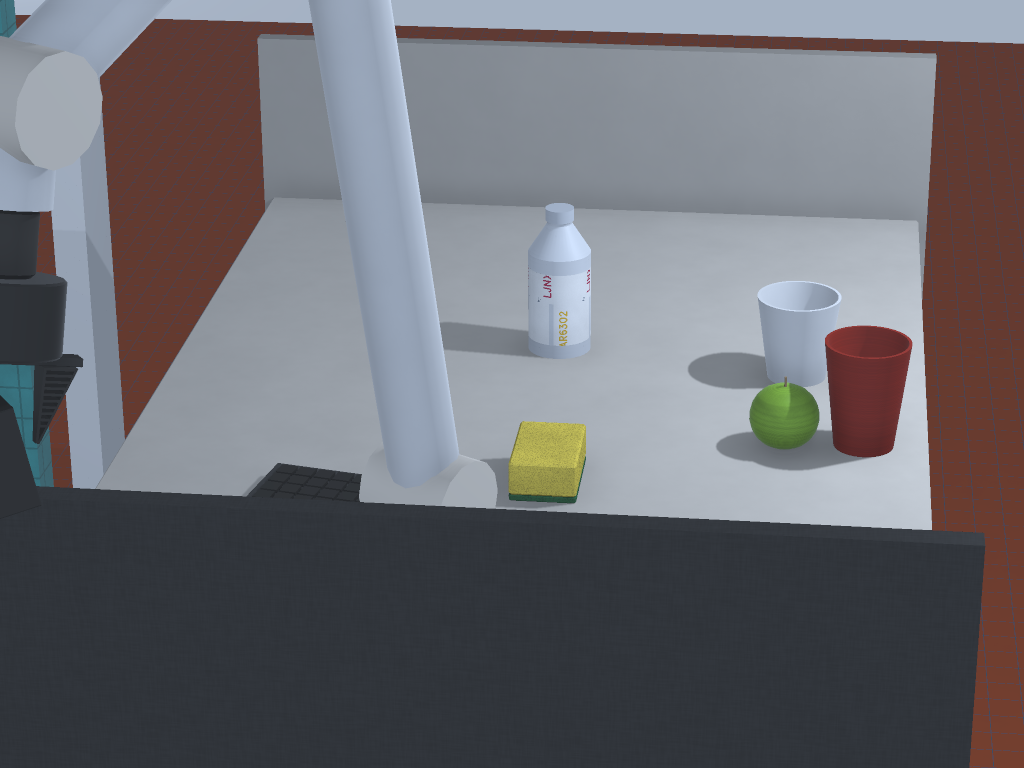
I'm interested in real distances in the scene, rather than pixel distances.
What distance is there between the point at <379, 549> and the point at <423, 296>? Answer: Approx. 0.27 meters
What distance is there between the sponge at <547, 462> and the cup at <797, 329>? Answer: Approx. 0.36 meters
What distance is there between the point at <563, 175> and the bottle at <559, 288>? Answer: Approx. 0.47 meters
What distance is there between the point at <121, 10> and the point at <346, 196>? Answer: Approx. 0.32 meters
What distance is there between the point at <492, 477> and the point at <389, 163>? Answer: Approx. 0.31 meters
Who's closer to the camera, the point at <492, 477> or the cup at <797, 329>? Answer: The point at <492, 477>
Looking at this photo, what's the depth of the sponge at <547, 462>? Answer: Approx. 2.49 meters
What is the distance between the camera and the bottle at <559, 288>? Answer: Approx. 2.79 meters
